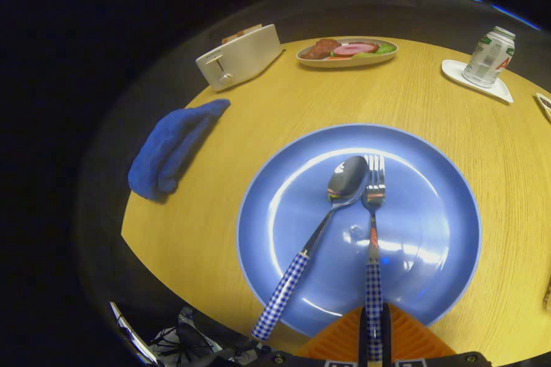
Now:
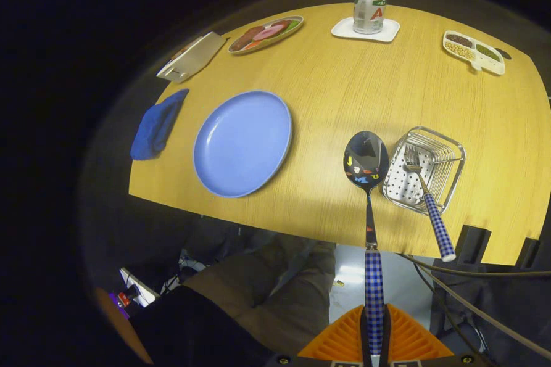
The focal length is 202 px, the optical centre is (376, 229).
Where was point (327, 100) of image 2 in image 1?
[493, 173]
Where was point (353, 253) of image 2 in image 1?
hidden
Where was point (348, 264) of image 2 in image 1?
hidden
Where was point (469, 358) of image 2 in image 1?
on the gripper
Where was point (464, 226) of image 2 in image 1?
out of view
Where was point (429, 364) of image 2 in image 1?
on the gripper
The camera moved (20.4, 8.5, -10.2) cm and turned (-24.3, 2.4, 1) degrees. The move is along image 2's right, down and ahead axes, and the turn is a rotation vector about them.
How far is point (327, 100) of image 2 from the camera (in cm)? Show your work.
Match in image 1: (493, 173)
Lens distortion: too large to triangulate
Depth ≈ 25.5 cm
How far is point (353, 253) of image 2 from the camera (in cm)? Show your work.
Match in image 1: hidden, so can't triangulate
Depth ≈ 117.6 cm
